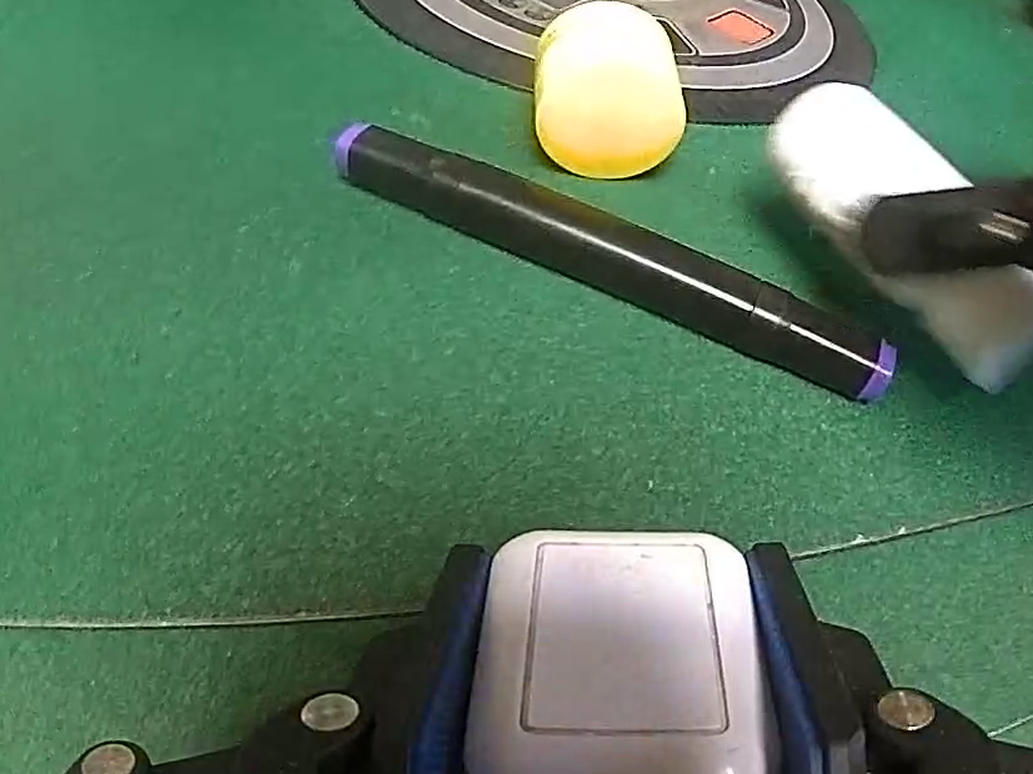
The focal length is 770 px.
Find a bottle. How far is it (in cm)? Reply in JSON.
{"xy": [828, 145], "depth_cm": 17.3}
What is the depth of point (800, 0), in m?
0.322
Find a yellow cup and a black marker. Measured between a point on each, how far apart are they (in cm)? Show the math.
Yellow cup: at (610, 89), depth ≈ 18.4 cm
Black marker: at (616, 257), depth ≈ 17.4 cm
Difference in the image plane ≈ 4.5 cm
Depth difference = 18.4 - 17.4 = 1.0 cm
Straight-line distance = √(difference in the image plane² + depth difference²) = √(4.5² + 1.0²) = 4.6 cm
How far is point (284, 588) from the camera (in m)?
0.122
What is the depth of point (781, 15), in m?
0.305
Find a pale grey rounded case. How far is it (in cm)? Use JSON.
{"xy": [622, 669], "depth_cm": 8.9}
